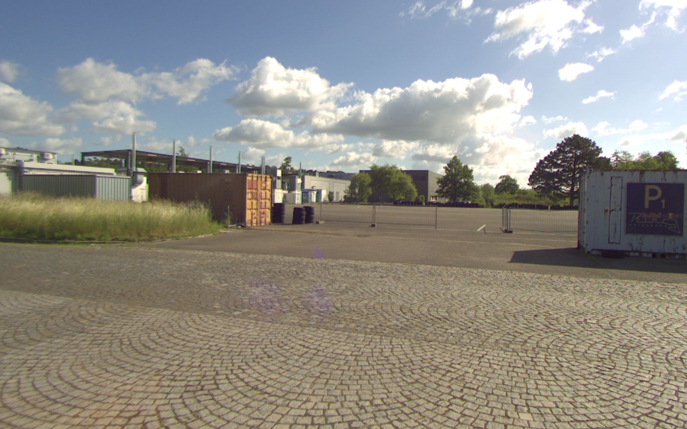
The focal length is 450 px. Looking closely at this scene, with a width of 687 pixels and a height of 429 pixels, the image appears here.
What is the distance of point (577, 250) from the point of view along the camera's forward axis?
46.3 ft

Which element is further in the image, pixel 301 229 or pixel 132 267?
pixel 301 229

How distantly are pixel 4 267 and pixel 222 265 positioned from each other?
4.12 metres

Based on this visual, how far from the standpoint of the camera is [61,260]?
10.5 m

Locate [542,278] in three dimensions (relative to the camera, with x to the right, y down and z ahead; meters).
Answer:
(4.11, 1.27, 9.04)

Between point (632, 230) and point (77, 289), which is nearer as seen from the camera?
point (77, 289)

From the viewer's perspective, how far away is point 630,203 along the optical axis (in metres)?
12.9

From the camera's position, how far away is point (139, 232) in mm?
16245

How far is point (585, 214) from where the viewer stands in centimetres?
1457

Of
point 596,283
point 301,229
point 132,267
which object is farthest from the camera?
point 301,229

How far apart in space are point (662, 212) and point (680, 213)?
441 millimetres

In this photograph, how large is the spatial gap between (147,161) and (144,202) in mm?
58757

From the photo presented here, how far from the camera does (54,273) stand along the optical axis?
884cm

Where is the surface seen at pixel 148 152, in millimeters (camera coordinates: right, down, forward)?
(-26800, -8184, 63203)

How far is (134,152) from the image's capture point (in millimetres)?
63989

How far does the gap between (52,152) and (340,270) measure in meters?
55.9

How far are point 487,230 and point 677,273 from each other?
11339 mm

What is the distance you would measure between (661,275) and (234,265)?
9.49 m

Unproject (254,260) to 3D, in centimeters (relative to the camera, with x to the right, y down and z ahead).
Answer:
(-213, 108, 1101)

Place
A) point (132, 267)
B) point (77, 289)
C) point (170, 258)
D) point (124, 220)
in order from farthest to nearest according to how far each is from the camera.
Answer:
point (124, 220) > point (170, 258) > point (132, 267) > point (77, 289)

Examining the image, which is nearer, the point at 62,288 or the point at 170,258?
the point at 62,288

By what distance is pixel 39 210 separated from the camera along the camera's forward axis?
17.4 meters

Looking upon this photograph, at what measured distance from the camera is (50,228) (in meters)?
16.4
